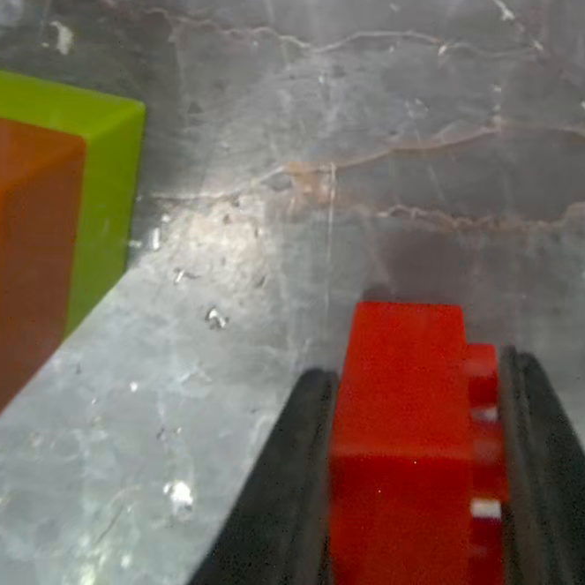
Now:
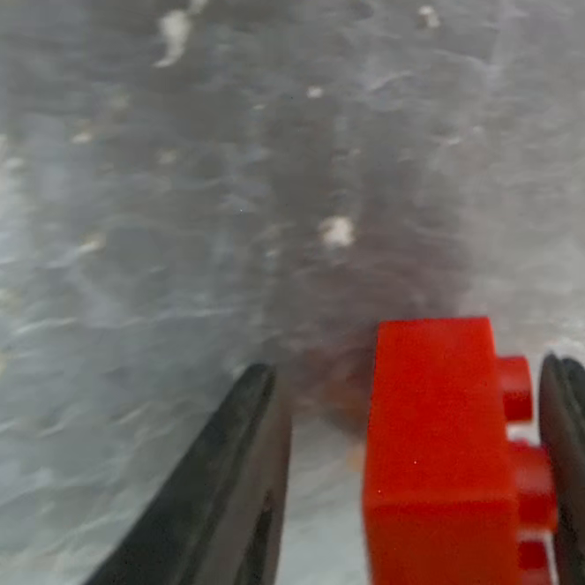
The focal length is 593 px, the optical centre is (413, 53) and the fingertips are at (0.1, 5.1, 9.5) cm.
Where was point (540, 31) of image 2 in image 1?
[329, 316]
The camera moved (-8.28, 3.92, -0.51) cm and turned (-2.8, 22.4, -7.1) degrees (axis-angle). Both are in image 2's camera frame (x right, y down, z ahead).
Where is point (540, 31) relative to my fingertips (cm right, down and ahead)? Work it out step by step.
Match in image 1: (329, 316)
Lens distortion: small
Corrected for the turn = (329, 316) rotated by (2.8, -22.4, 7.1) degrees = (33, 291)
Disparity in x = 33 - 540 = -507 px
Pixels from centre = 33 - 413 = -380 px
Depth = (focal length × move right - pixels from centre × move ahead) / disparity = (593 × (-8.28) - (-380) × (-0.51)) / (-507) = (-4910.04 - 193.8) / (-507) = -5103.84 / (-507) = 10.1 cm
Right of the camera = (x - centre x) × depth / focal length = (540 - 413) × 10.1 / 593 = 2.2 cm
Down from the camera = (y - centre y) × depth / focal length = (31 - 53) × 10.1 / 593 = -0.4 cm
From the fingertips = (right, down, depth) - fingertips = (2.2, -0.4, 10.1) - (0.1, 5.1, 9.5) = (2.1, -5.5, 0.6) cm
Between the fingers? no
